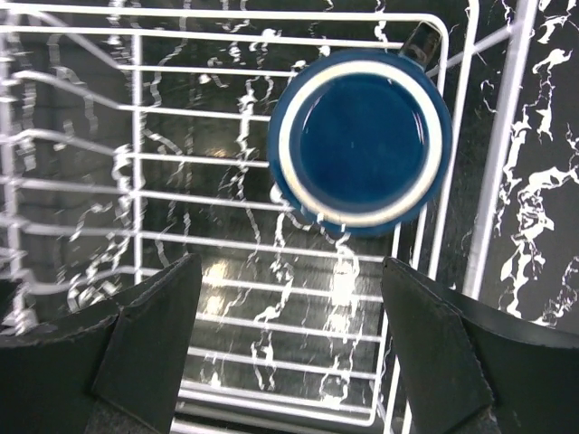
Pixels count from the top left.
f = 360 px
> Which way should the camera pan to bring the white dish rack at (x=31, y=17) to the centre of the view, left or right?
left
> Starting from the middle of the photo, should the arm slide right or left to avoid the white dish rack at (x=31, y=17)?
right
